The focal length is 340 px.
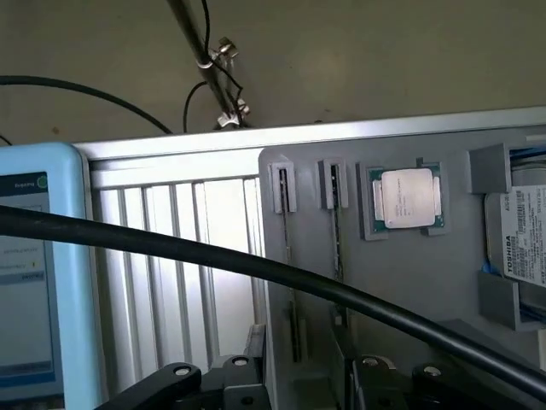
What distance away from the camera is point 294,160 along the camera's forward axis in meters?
0.25

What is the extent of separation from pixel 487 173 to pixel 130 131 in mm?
1122

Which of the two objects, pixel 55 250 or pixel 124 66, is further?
pixel 124 66

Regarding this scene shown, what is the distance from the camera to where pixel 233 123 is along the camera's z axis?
2.378ft

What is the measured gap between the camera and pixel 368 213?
24.5cm

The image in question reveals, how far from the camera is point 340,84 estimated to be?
113.4cm

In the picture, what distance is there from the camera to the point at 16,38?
113.2cm

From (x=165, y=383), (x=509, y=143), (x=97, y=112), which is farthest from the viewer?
(x=97, y=112)

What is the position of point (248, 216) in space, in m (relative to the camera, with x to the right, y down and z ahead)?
(-0.019, 0.006, 0.266)

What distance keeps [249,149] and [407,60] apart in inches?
43.46

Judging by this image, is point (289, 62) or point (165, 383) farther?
point (289, 62)

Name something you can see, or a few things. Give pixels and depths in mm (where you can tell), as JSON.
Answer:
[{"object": "hard drive", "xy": [525, 236], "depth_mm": 212}, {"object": "blue-framed screen", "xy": [34, 273], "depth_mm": 227}, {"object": "grey parts tray", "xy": [409, 282], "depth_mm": 257}, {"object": "CPU", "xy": [408, 198], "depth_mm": 242}, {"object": "black cable", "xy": [257, 264]}]

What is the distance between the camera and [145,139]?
0.851ft

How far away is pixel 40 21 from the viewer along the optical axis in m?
1.13

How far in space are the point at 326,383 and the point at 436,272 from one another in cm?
11.9

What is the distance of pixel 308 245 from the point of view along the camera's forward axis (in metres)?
0.25

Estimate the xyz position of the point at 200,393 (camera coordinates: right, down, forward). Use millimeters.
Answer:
(-19, 48, 88)

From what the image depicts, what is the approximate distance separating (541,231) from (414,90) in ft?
3.54
